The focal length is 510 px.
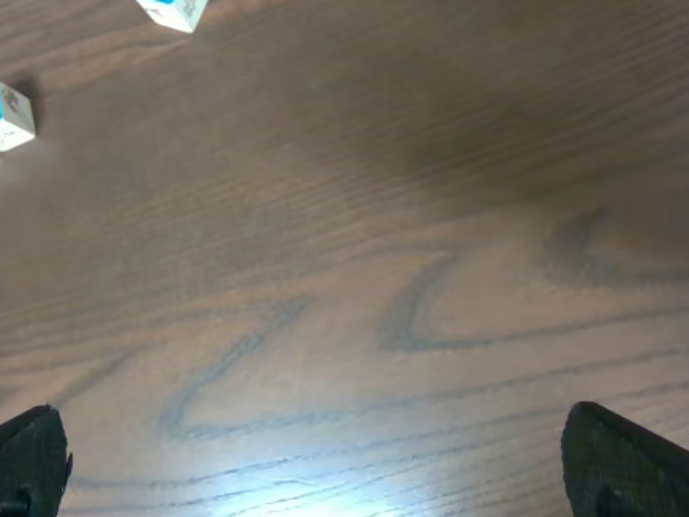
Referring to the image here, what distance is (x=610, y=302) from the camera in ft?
0.86

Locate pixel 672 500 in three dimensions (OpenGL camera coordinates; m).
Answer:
(0.043, -0.032, -0.071)

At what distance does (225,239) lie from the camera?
0.29 meters

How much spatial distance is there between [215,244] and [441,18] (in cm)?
18.3

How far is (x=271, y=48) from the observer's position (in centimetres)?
30.9

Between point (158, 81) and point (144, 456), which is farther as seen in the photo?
point (158, 81)

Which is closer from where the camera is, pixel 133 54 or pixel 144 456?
pixel 144 456

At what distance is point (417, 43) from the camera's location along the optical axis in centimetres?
29.6

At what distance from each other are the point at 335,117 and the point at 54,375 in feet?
0.75

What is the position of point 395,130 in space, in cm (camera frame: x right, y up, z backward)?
(2.8, 7.2, -29.0)

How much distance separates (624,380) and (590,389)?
17 millimetres

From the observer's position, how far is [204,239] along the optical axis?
0.30 m

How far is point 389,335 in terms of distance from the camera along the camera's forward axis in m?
0.28

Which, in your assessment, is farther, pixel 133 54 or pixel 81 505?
pixel 133 54

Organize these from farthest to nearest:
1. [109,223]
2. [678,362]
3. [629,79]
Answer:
[109,223] > [629,79] > [678,362]

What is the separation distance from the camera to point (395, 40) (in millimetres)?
298

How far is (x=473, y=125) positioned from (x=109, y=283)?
231 mm

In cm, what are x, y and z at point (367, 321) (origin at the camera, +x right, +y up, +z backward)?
(1.2, -3.4, -27.8)

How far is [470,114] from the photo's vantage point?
0.937ft

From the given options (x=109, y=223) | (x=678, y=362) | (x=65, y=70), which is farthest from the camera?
(x=65, y=70)

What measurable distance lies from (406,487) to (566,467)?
182 millimetres

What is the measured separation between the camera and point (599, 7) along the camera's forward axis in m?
0.28

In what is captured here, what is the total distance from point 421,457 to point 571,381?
0.08 meters
